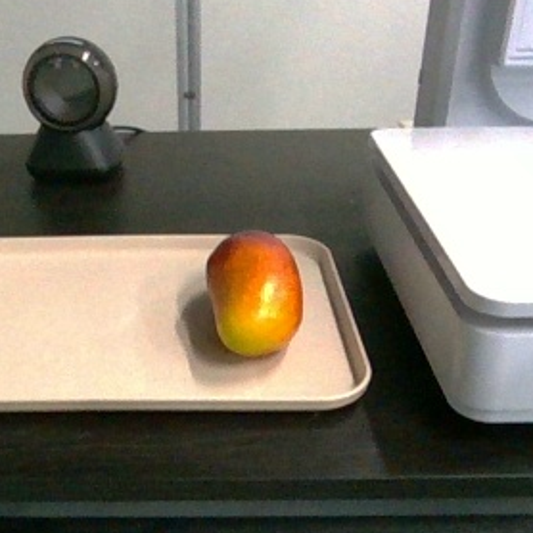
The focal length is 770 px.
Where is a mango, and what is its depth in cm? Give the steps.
Pixel: (255, 292)
Endpoints: (212, 303), (300, 282)
Size in the image = √((300 - 212)² + (303 - 282)²) = 90 px
Actual size ≈ 5.7 cm
Depth = focal length · actual size / size in the image = 770 · 5.7 / 90 = 48.8 cm
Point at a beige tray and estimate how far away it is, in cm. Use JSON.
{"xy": [22, 321], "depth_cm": 54.1}
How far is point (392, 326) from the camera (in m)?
0.524
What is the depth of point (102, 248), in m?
0.633
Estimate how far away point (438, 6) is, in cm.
69.0
